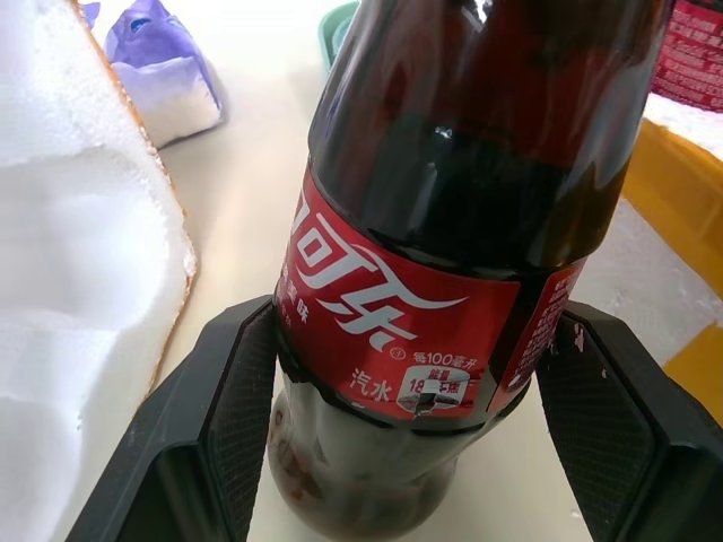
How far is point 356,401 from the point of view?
0.074 metres

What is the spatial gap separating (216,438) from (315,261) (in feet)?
0.096

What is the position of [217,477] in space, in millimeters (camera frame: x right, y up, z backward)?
(-20, -29, -61)

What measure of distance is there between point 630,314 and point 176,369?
0.111 metres

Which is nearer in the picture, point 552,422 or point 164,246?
point 552,422

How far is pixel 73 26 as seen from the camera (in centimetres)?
13.2

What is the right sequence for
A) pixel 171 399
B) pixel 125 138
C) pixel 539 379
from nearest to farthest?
1. pixel 171 399
2. pixel 539 379
3. pixel 125 138

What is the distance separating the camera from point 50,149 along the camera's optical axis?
0.130 meters

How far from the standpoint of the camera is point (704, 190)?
0.292 ft

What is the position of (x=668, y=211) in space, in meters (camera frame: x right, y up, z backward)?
(0.068, 0.013, -0.098)

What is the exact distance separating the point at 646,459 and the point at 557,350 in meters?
0.026

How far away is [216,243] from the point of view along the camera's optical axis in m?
0.217

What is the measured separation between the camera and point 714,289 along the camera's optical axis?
8.8 cm

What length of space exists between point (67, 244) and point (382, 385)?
126mm

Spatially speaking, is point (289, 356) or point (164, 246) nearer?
point (289, 356)

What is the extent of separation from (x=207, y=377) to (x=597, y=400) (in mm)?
61

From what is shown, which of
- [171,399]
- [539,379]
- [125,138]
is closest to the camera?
[171,399]

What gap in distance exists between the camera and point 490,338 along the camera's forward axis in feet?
0.218

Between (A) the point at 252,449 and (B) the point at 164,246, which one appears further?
(B) the point at 164,246

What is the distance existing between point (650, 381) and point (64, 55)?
16.6cm

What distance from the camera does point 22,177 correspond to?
126 millimetres

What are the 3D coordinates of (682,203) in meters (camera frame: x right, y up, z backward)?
(0.069, 0.015, -0.094)

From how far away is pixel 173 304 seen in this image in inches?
6.86
